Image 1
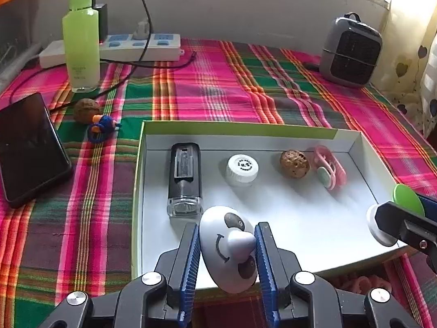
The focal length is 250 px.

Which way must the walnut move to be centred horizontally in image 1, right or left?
left
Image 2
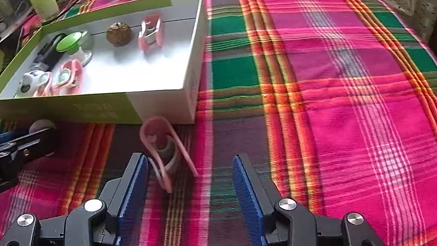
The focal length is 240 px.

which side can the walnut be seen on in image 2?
left
